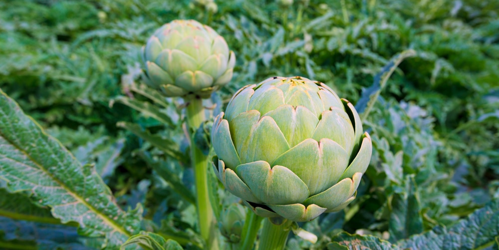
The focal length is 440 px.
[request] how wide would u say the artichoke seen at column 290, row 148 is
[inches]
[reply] 4.1 in.
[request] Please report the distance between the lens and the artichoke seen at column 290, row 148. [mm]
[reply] 288 mm.
